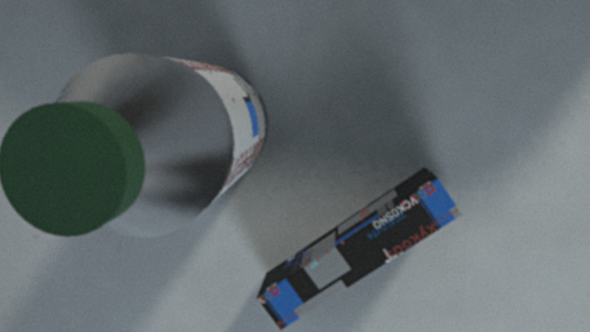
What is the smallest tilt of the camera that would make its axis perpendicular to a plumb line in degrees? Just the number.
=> 81
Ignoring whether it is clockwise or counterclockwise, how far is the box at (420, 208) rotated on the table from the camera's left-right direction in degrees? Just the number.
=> 36
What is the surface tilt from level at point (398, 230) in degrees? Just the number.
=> 0
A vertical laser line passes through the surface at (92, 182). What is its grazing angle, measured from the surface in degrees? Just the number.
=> 90
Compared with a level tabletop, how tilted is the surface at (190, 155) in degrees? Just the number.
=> 65
